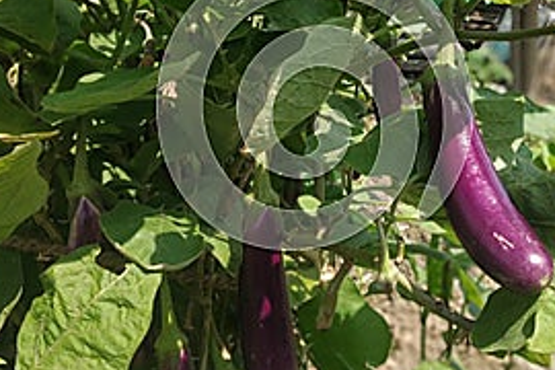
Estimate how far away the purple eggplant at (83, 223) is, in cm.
57.1
